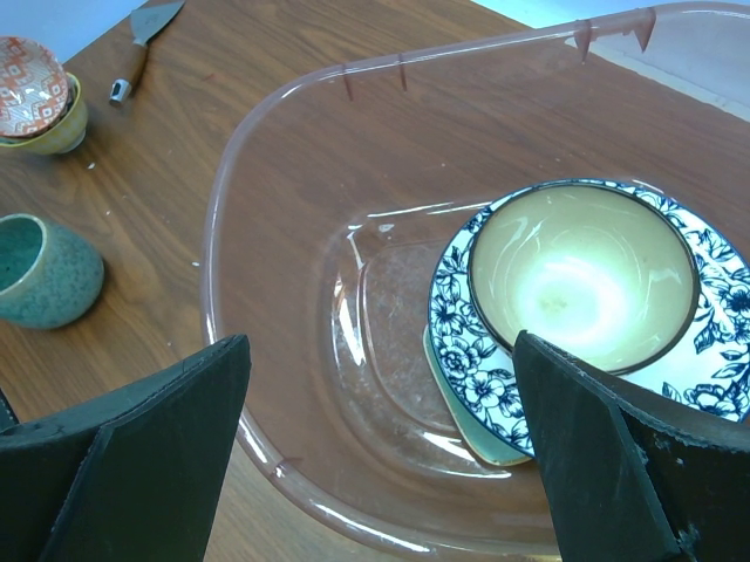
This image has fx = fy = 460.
Question: In the left-right direction, how far is the cream-lined bowl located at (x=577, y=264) from the fingers? [centimeters]
Answer: Right by 13.4 cm

Question: how far do I still have to push forward to be even with the blue floral plate located at (x=704, y=371)
[centimeters]
Answer: 6.3 cm

Question: If we only count the gripper's forward direction, how far is the cream-lined bowl from the fingertips? [centimeters]
Answer: 13.4 cm

